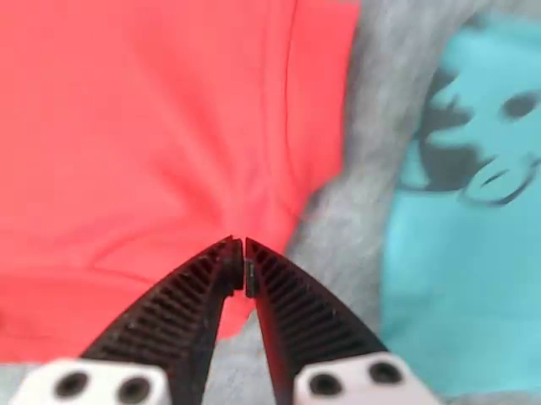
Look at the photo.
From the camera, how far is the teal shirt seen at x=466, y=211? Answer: Around 5.9 in.
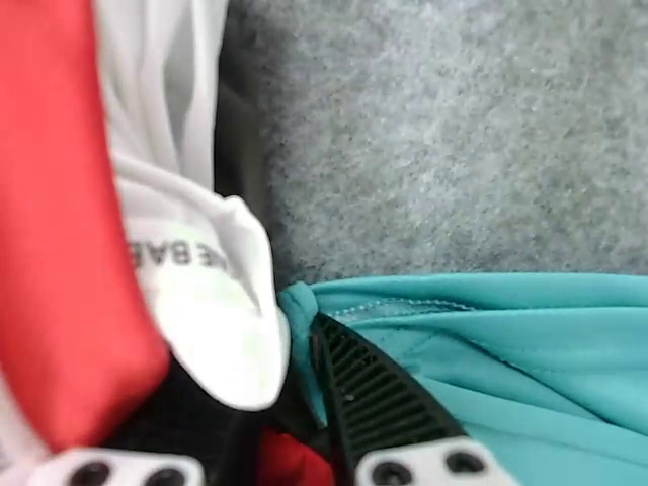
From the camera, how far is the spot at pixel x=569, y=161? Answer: Around 4.7 in.
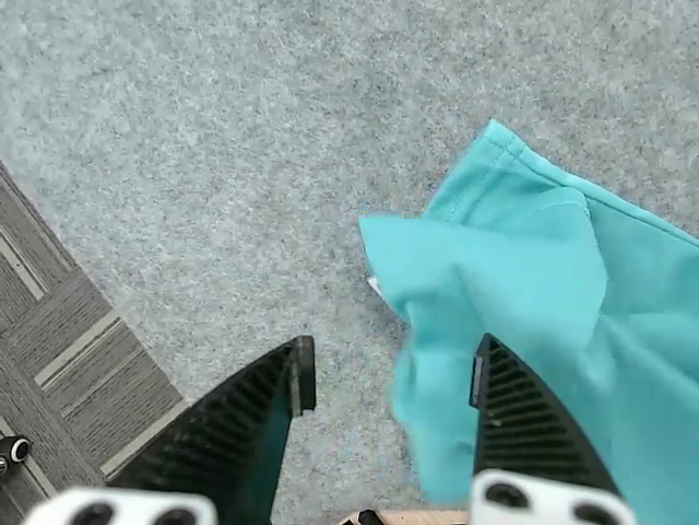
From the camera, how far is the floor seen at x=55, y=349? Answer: Around 35.2 in.
